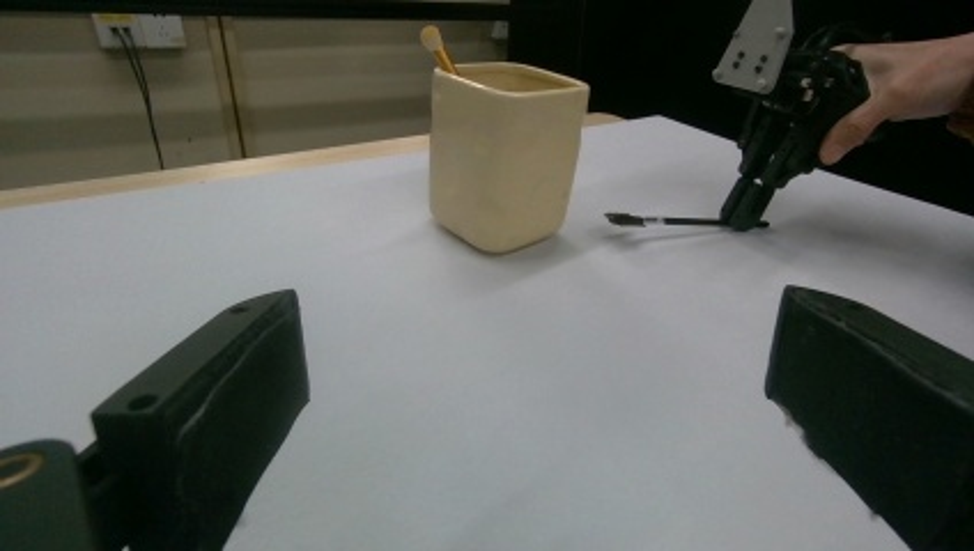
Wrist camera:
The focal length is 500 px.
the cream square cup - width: 97 mm.
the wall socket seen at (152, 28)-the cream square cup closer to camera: The cream square cup.
